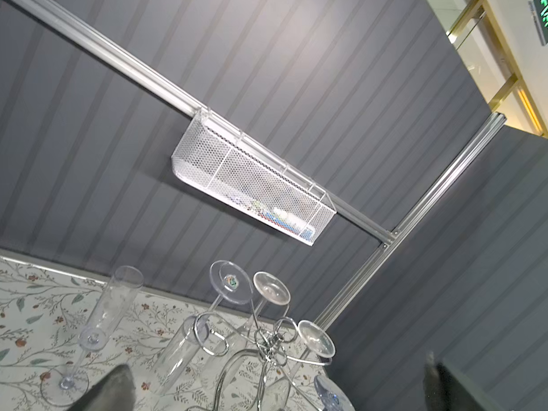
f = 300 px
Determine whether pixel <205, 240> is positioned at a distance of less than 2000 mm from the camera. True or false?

True

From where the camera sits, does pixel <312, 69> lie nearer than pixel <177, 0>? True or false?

False

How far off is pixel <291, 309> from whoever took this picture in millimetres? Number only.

1092

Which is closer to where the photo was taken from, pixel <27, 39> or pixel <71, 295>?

pixel <27, 39>

